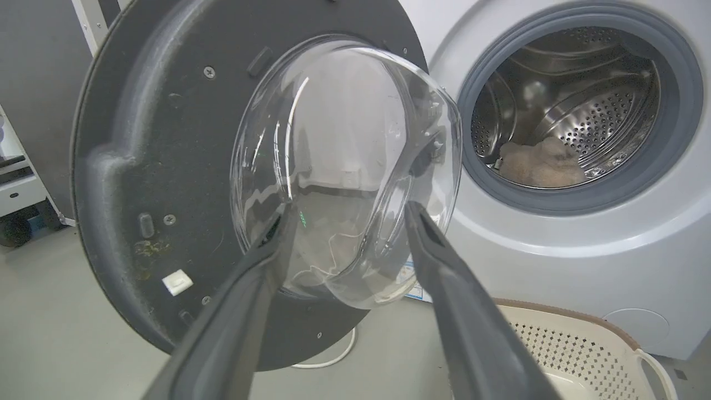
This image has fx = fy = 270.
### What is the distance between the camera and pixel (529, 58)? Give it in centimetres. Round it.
68 centimetres.

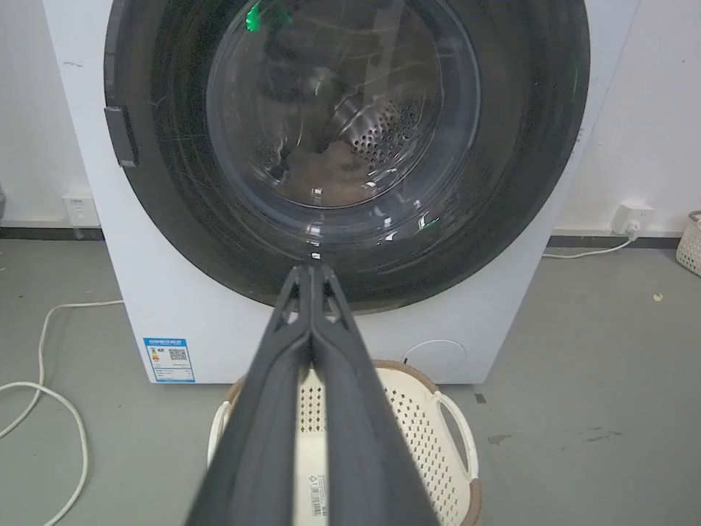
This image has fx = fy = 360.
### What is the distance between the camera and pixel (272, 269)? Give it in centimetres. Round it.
45 centimetres.

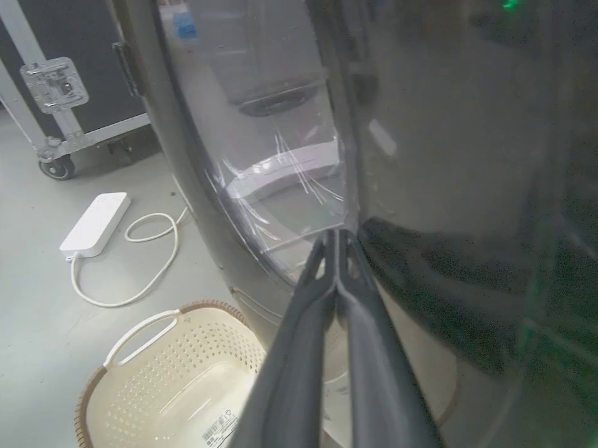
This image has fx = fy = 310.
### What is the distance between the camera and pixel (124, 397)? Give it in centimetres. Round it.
47 centimetres.

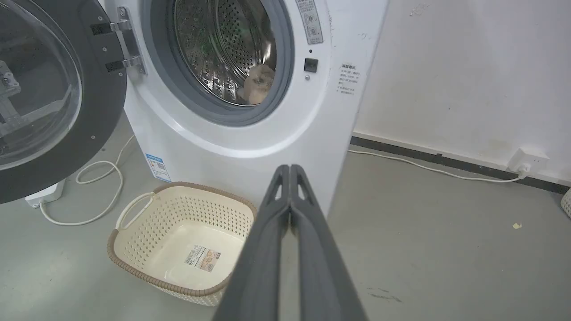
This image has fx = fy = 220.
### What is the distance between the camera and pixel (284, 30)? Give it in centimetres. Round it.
36 centimetres.

